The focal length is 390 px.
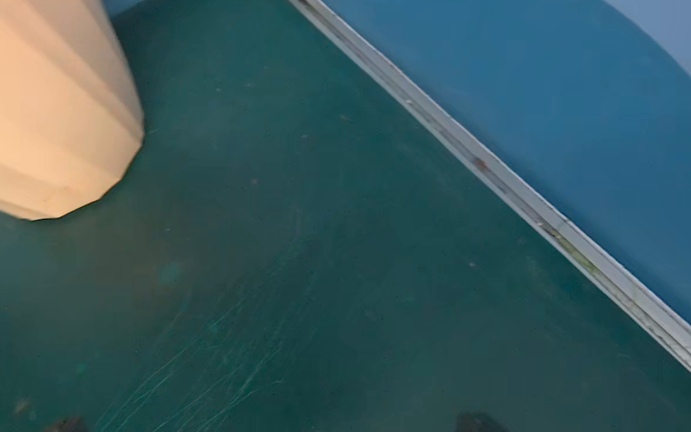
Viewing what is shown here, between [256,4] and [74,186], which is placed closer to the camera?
[74,186]

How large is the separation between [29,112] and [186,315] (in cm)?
16.3

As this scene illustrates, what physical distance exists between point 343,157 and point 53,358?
0.273 metres

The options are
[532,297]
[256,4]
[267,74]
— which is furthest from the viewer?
[256,4]

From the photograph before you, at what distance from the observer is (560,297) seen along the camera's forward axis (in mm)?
295

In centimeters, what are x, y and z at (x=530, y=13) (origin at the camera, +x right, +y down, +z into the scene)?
(11.4, -12.2, 28.8)

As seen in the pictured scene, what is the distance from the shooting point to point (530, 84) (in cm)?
31.9

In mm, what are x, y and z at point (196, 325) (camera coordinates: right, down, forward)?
(-109, 75, 270)

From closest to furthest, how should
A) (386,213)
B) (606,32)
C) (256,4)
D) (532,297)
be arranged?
1. (606,32)
2. (532,297)
3. (386,213)
4. (256,4)

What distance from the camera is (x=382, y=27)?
429mm

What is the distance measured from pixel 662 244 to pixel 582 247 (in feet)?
0.132

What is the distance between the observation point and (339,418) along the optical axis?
25.1cm

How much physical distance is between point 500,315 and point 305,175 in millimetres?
172

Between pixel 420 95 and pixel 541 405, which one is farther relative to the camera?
pixel 420 95

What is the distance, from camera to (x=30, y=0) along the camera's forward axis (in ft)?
0.605

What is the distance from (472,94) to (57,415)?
1.318ft

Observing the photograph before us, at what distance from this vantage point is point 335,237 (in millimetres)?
311

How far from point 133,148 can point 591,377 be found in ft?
1.220

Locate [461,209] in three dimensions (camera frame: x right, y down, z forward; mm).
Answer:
(83, -5, 325)

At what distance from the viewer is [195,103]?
372 millimetres

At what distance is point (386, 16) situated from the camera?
0.418m

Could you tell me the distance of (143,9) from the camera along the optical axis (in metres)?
0.440

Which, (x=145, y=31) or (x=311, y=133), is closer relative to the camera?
(x=311, y=133)
